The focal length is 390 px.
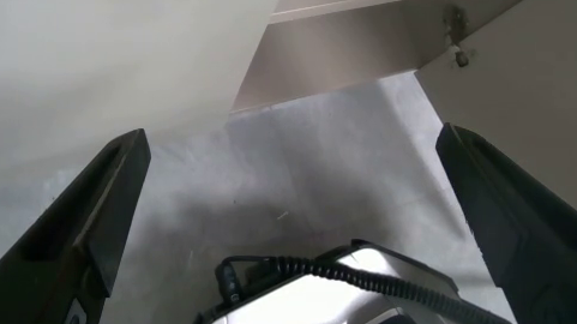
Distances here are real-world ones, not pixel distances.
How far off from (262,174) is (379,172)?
0.249 metres

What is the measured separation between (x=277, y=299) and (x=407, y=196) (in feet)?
1.478

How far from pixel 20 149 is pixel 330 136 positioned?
0.543 meters

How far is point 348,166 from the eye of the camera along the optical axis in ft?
2.633

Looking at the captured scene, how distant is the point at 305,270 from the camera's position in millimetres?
503

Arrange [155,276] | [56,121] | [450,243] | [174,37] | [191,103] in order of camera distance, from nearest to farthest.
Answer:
[174,37] → [56,121] → [191,103] → [155,276] → [450,243]

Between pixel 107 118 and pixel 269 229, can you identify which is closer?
pixel 107 118

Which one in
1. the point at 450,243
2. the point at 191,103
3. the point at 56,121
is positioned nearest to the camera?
the point at 56,121

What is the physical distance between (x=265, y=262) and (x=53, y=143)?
29.3 centimetres

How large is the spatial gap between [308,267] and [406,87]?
50.3 centimetres

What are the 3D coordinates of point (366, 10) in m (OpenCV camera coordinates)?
(0.139, -0.270, 0.703)

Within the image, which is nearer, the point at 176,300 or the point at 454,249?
the point at 176,300

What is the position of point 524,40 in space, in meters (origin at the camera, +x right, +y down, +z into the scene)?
(0.312, -0.161, 0.530)

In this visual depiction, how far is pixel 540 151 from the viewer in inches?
22.70

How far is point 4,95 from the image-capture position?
10.20 inches

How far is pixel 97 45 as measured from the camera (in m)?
0.242

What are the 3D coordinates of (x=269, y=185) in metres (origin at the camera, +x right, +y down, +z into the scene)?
(-0.037, 0.045, 0.753)

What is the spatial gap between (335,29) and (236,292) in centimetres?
46.6

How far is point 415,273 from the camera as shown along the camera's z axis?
0.560 meters

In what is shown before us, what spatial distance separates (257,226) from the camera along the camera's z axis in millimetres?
741

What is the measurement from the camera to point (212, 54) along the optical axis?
1.066 ft

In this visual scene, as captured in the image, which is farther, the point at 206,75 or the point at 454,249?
the point at 454,249

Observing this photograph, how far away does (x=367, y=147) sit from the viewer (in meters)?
0.817
